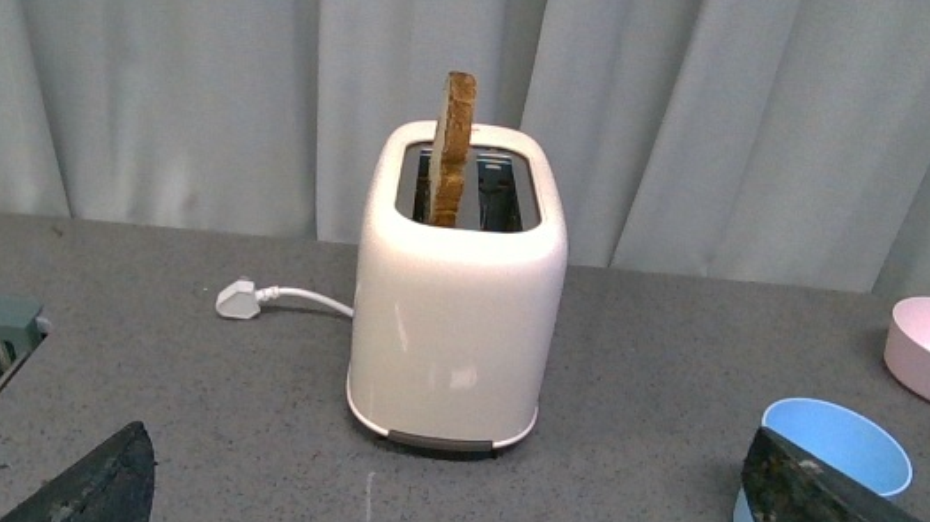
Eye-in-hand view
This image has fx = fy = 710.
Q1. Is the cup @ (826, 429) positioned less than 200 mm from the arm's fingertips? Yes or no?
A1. no

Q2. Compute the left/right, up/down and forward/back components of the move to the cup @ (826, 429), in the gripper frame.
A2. right by 264 mm, down by 205 mm, forward by 258 mm

